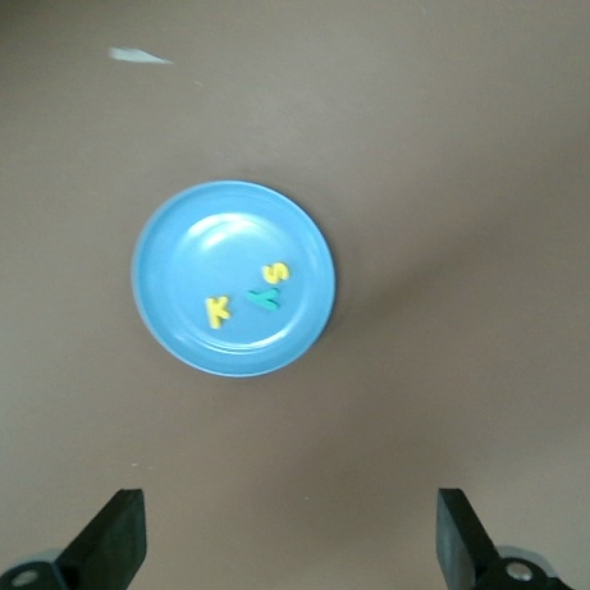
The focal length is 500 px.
Operator: How big is the gap between the gripper tips and the blue plate near (233, 268)?
(A) 55 mm
(B) 366 mm
(C) 103 mm
(D) 195 mm
Robot: (B) 366 mm
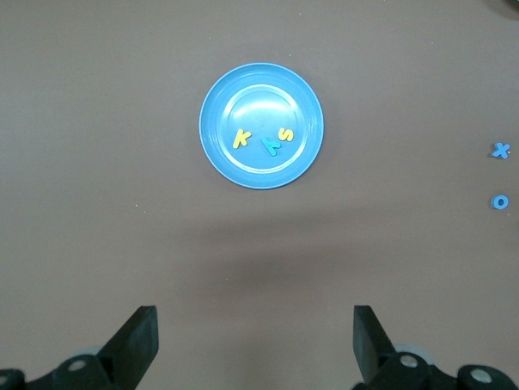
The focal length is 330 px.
Operator: How big is the gap between the gripper tips and the blue plate near (260, 122)?
(A) 277 mm
(B) 418 mm
Robot: (B) 418 mm
